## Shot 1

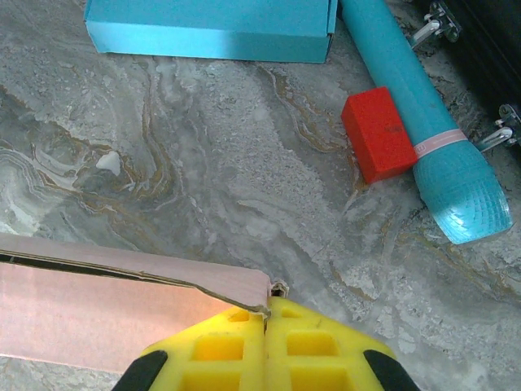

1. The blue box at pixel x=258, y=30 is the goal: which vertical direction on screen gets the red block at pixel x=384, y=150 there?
Up
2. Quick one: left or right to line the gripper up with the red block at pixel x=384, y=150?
Right
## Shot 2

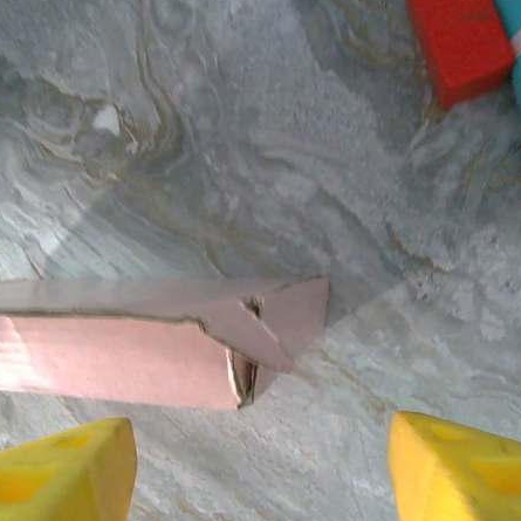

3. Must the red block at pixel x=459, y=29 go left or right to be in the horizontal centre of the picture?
Left
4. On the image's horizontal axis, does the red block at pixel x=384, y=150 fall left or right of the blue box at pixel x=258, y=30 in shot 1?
Right
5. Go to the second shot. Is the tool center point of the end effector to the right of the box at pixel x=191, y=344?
Yep
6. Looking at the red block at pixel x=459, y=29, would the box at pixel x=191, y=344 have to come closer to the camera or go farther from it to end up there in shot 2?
Farther
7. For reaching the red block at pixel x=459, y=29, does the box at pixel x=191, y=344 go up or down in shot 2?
Up
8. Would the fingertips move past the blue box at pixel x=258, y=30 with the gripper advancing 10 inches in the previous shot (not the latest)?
Yep
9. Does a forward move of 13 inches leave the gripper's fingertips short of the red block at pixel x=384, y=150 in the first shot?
Nope
